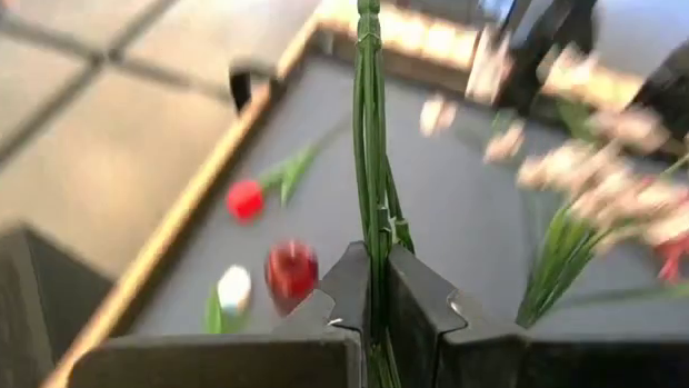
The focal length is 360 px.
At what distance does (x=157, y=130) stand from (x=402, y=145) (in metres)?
1.41

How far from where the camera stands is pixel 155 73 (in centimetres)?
178.4

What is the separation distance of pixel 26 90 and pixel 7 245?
4.572 feet

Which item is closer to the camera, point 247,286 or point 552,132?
point 247,286

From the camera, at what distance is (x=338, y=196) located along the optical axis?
20.09 inches

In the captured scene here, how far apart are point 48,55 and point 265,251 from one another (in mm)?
2096

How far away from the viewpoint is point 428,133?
0.58m

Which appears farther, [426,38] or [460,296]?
[426,38]

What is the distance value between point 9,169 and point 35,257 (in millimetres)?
1078

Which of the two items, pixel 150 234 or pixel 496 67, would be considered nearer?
pixel 496 67

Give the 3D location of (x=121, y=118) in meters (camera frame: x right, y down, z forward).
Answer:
(-1.017, -0.345, 1.632)

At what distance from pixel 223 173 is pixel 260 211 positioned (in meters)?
0.08

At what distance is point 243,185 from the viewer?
0.51m

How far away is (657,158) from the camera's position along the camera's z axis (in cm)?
56.8

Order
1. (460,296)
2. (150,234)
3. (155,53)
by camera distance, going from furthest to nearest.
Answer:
(155,53)
(150,234)
(460,296)

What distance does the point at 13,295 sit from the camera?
672 mm

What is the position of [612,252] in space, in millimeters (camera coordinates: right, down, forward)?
(368, 81, 487)

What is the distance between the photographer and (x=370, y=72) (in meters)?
0.10

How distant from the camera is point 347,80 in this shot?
2.063ft

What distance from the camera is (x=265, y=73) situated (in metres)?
0.57

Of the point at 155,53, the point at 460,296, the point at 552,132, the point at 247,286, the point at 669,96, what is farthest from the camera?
the point at 155,53

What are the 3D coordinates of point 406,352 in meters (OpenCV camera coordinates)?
(0.013, 0.034, 0.075)

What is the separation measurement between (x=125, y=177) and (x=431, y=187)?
140.0cm
